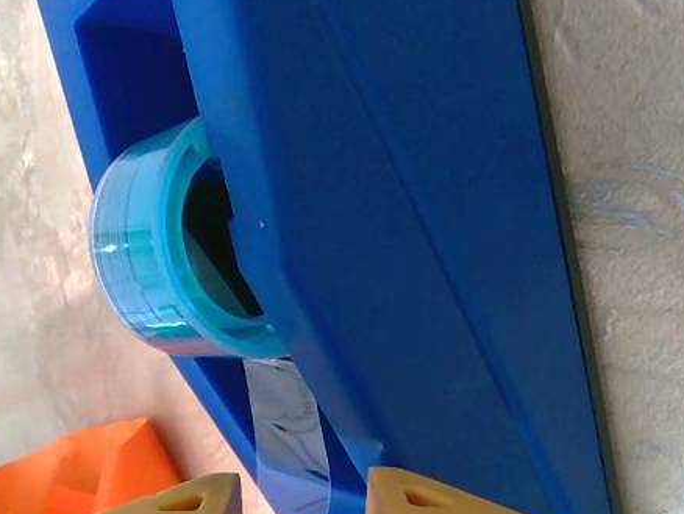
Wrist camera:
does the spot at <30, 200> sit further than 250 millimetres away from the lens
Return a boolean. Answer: true
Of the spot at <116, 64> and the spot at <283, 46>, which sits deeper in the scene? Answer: the spot at <116, 64>
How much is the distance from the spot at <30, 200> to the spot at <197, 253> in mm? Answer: 287 millimetres
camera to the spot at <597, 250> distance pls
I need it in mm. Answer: 119 millimetres
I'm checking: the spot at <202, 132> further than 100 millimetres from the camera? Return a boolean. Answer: false
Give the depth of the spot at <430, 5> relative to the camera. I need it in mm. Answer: 95 millimetres
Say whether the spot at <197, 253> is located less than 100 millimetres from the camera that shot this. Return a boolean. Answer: true
